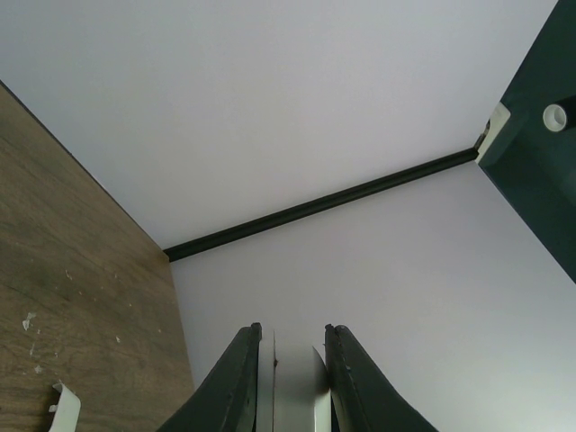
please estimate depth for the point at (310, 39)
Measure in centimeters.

~56.4 cm

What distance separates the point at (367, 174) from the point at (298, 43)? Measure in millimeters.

~488 mm

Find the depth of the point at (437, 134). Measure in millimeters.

~932 mm

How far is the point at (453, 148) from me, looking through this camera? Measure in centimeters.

~101.8 cm

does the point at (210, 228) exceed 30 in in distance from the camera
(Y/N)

Y

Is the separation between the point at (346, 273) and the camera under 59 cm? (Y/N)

N

